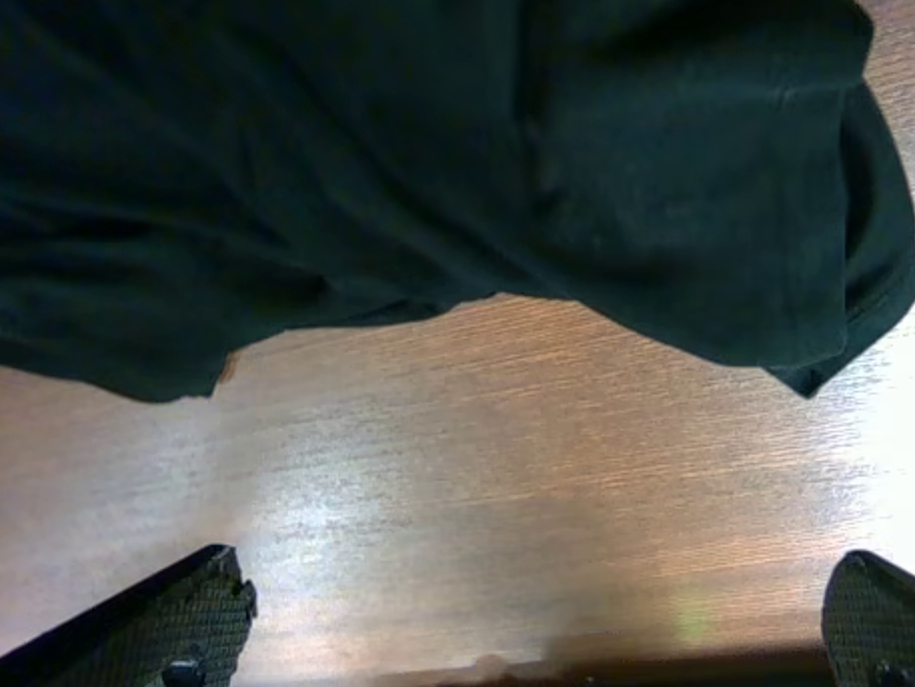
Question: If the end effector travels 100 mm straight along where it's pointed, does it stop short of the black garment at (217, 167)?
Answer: yep

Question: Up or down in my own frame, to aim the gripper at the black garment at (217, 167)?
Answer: The gripper should go up.

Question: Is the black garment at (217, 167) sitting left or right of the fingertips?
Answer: Left for the black garment at (217, 167).

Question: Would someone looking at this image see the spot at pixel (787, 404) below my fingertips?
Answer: Nope.

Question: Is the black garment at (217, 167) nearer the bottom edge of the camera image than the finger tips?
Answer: Nope.

